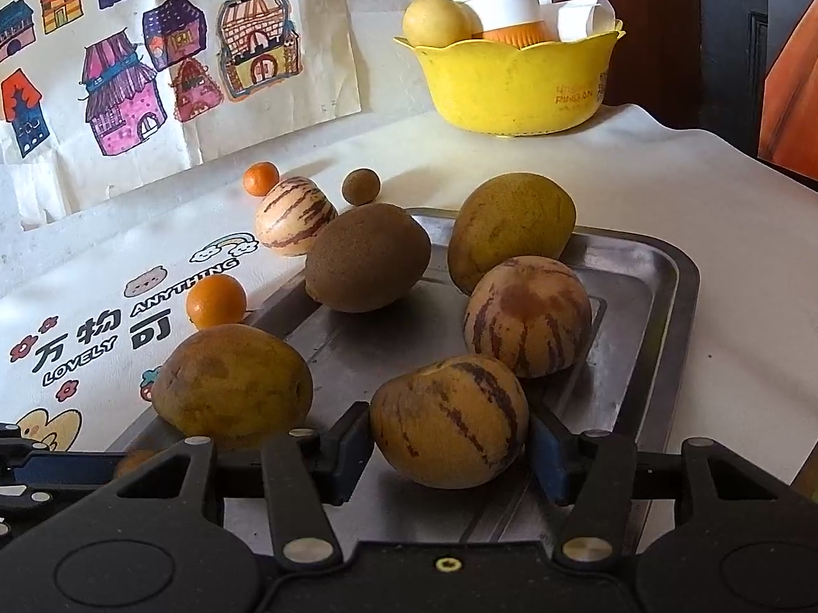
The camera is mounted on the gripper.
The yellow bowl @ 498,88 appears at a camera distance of 14.2 in.
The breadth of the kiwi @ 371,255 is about 2.4 in.
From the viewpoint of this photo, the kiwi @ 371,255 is 8.7 in away.
